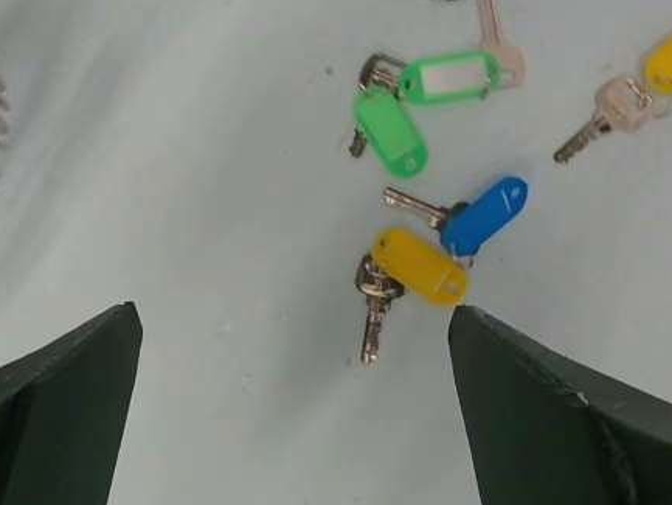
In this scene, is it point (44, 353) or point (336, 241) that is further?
point (336, 241)

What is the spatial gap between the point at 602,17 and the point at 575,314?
0.473 feet

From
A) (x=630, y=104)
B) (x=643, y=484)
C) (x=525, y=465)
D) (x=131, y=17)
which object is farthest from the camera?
(x=131, y=17)

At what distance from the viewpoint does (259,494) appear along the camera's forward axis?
0.29 meters

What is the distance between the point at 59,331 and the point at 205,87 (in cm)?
14.7

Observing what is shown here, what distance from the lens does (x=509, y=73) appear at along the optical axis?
0.30m

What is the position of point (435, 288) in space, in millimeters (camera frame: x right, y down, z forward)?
(47, 17, 292)

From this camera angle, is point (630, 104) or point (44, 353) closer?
point (44, 353)

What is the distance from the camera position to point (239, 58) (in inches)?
12.21

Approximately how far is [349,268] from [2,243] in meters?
0.18

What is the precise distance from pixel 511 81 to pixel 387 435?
0.18m

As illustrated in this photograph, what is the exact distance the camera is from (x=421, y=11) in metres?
0.30

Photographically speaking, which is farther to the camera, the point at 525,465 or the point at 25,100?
the point at 25,100

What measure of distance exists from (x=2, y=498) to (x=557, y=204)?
0.883 ft

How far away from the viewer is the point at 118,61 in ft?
1.03

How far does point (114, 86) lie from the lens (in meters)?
0.31

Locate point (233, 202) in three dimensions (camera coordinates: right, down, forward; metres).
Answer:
(-0.052, -0.025, 0.305)

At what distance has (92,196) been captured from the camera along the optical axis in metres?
0.31

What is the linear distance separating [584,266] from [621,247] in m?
0.02

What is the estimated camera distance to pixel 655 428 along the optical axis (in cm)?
7.7

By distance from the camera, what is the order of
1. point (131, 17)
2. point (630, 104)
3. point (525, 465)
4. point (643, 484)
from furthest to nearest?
point (131, 17) → point (630, 104) → point (525, 465) → point (643, 484)

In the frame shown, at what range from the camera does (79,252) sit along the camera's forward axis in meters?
0.31

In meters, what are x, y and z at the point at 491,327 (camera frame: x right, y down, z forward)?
(0.032, 0.015, 0.127)
